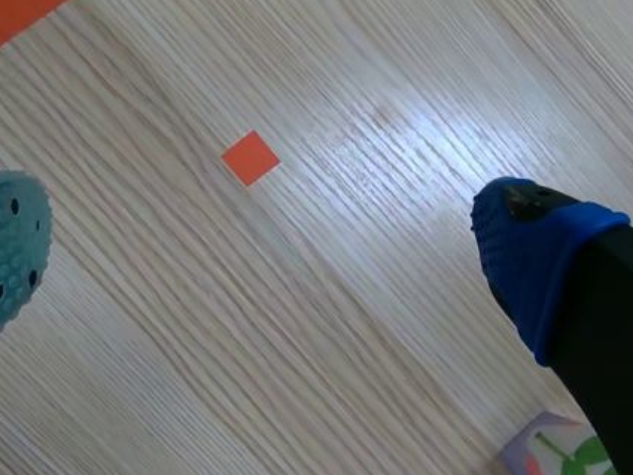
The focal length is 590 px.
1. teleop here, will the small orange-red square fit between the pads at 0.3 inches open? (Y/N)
N.
